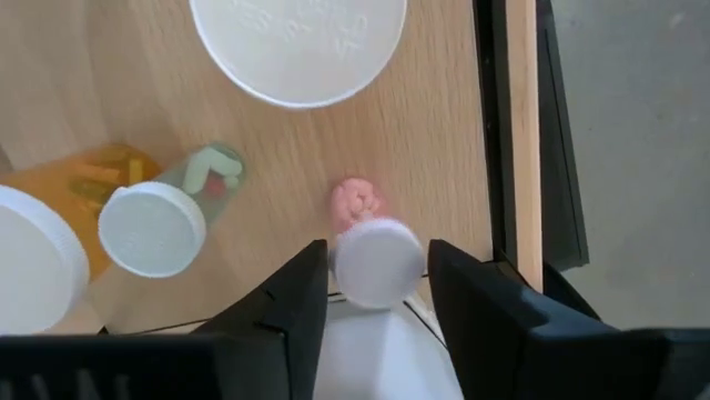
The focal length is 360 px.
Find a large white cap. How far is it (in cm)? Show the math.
Pixel: (296, 45)
Edges: (209, 54), (393, 54)
Span in pixels = 393 − 209 = 184 px
Physical span ≈ 4.2 cm
Distance = focal length × physical span ÷ span in pixels = 360 × 4.2 ÷ 184 = 8.2 cm
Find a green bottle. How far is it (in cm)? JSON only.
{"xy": [166, 217], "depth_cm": 10.2}
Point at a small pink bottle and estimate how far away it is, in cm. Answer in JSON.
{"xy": [372, 250], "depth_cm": 10.2}
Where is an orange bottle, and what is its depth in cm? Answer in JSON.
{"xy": [50, 240], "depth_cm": 9.6}
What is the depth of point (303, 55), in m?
0.08
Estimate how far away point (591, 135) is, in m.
0.69
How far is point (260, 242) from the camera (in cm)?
17.9
